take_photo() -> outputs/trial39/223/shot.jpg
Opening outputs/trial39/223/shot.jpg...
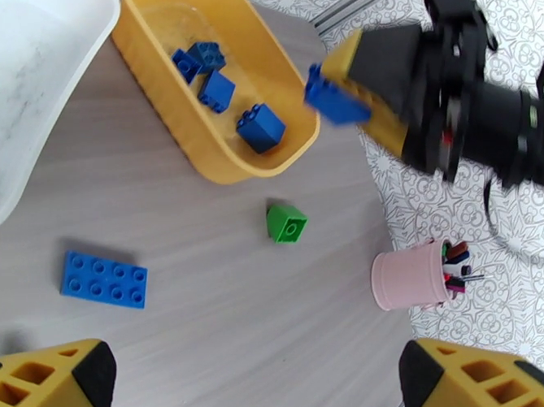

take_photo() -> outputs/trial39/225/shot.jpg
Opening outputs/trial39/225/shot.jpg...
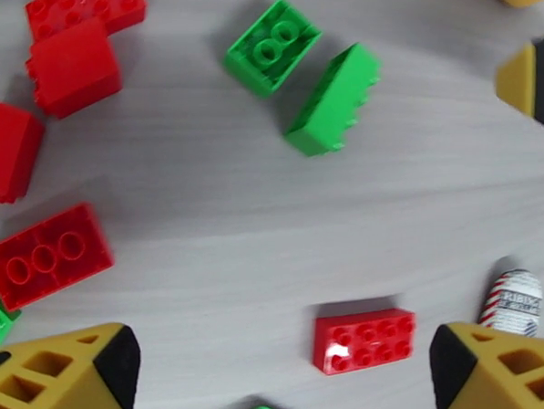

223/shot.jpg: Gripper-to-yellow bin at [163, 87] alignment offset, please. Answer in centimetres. Left by 7.1 cm, then up by 4.7 cm
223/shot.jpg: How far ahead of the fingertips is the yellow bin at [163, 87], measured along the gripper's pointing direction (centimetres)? 22.7 cm
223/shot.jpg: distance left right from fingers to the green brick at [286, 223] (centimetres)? Right by 4.1 cm
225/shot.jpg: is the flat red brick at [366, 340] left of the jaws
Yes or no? No
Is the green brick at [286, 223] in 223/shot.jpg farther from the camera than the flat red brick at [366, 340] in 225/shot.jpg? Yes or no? Yes
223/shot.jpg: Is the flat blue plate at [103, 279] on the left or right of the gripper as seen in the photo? Left
